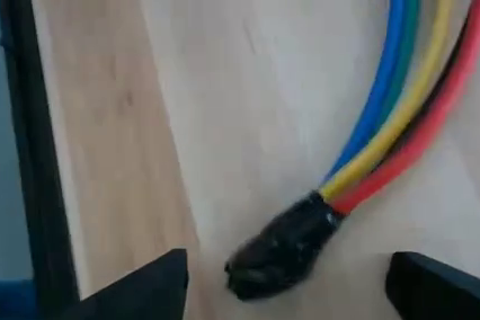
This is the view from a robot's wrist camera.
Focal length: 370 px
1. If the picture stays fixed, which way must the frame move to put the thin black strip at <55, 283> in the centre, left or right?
Left
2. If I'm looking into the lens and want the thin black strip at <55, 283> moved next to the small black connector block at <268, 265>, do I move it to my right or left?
Left
